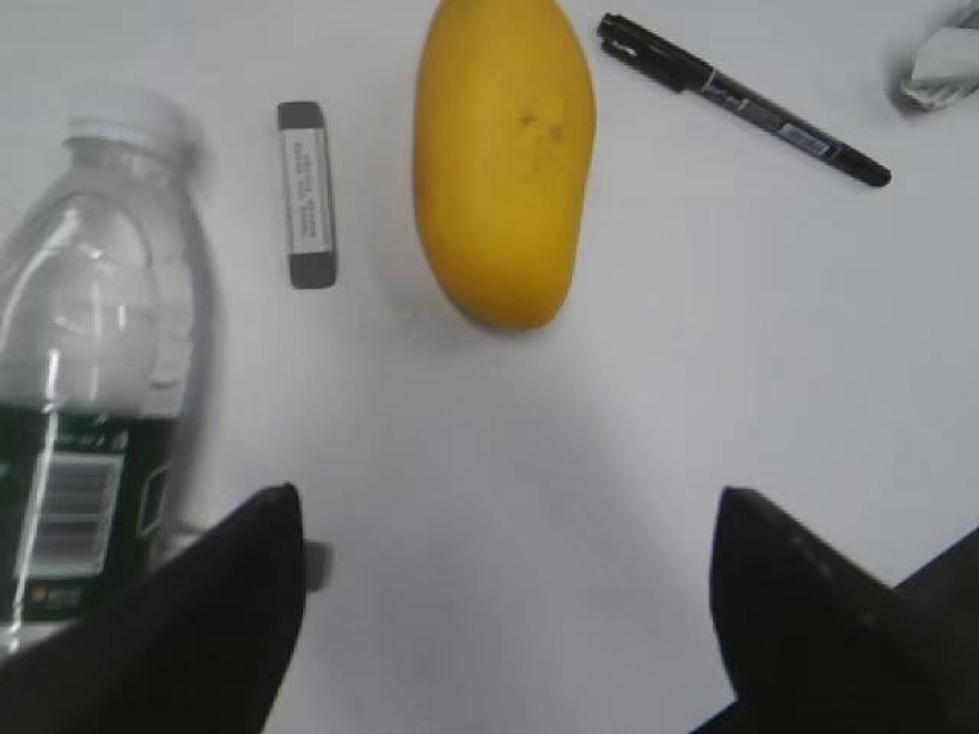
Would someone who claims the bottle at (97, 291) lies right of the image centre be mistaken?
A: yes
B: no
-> A
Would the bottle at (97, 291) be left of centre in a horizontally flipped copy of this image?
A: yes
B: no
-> B
